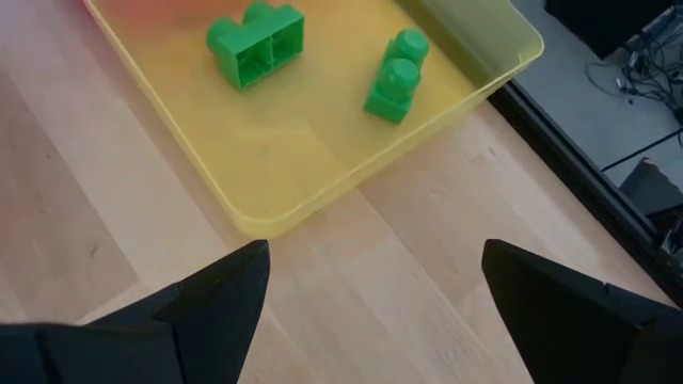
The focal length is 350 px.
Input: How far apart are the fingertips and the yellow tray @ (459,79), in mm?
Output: Close to 245 mm.
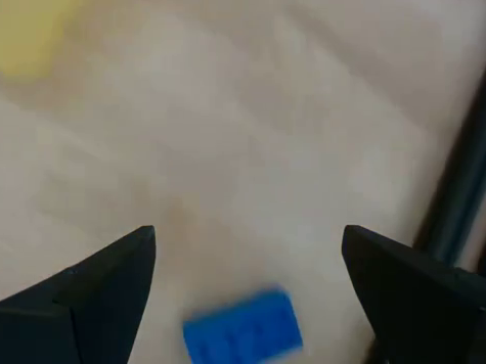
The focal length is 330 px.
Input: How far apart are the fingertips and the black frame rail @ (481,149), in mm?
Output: Close to 204 mm.
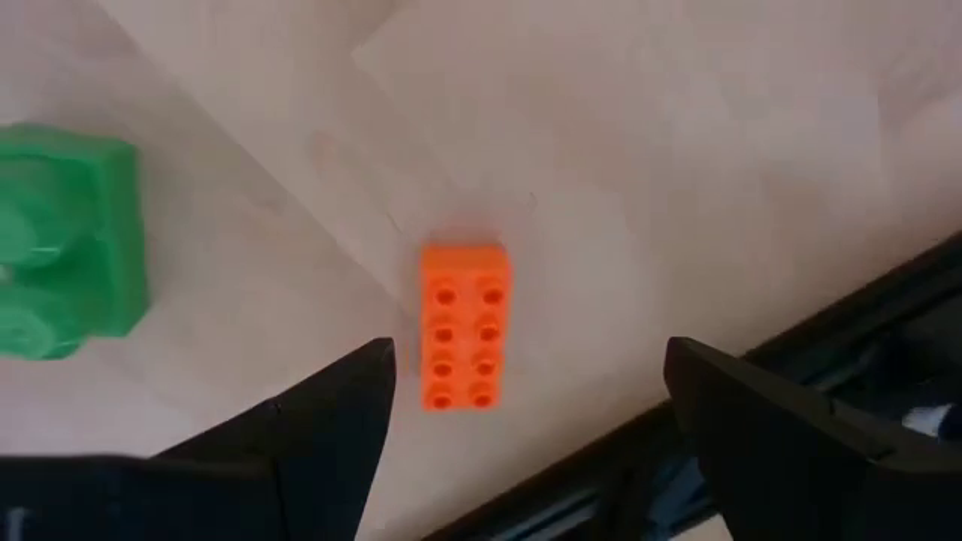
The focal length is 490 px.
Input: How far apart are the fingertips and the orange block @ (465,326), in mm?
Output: Close to 69 mm.
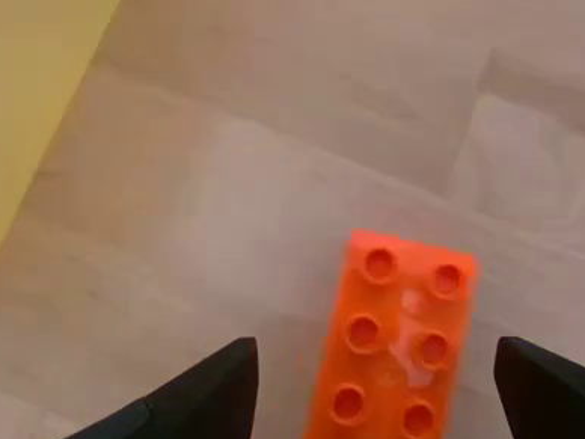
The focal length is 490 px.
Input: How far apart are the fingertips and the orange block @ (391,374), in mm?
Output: Close to 6 mm.
